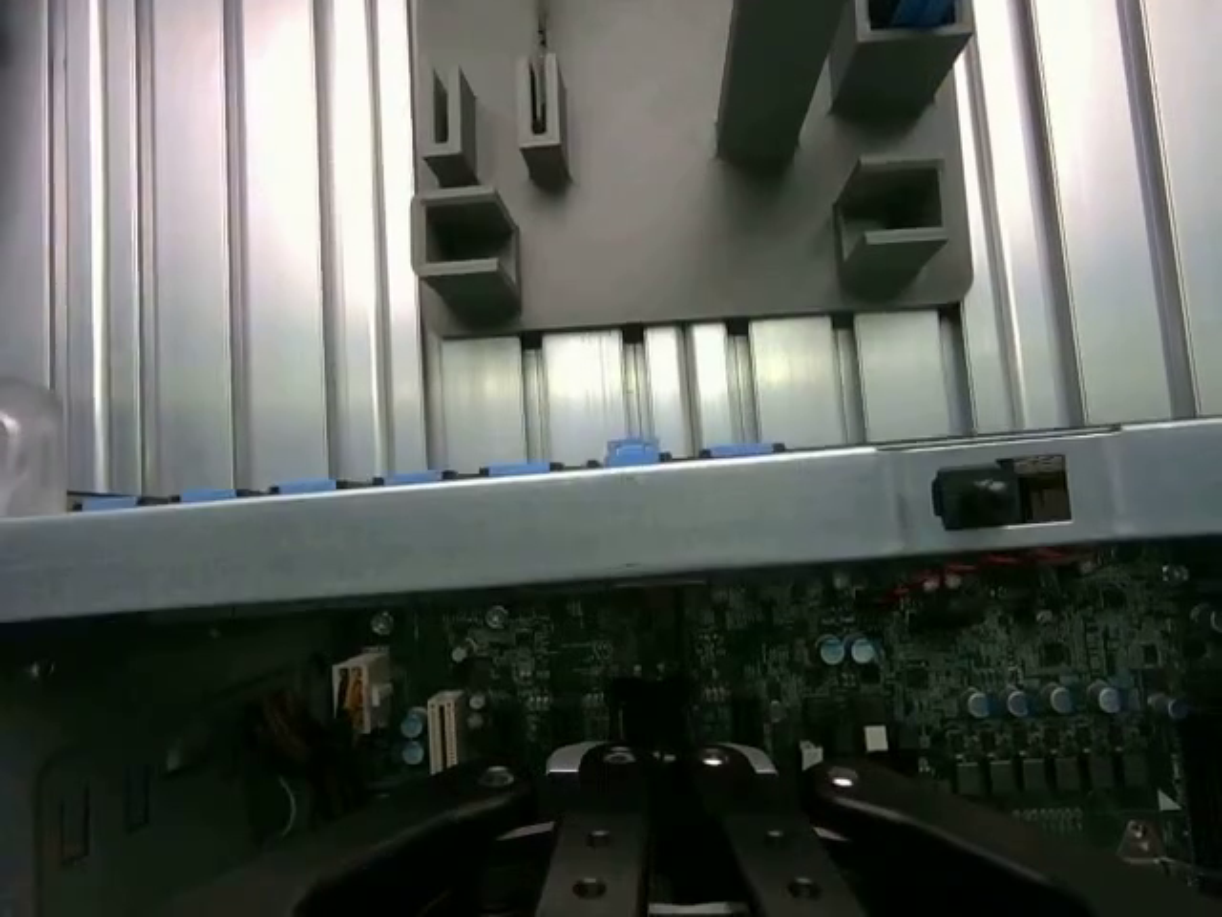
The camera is 28.5 cm above the table.
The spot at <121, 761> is 12.7 cm above the table.
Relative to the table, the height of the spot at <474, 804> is 19.0 cm.
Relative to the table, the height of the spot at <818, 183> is 0.0 cm.
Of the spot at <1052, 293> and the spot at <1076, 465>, the spot at <1076, 465> is higher.
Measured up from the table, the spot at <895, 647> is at 1.8 cm.
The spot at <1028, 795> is 2.0 cm above the table.
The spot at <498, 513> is 17.0 cm above the table.
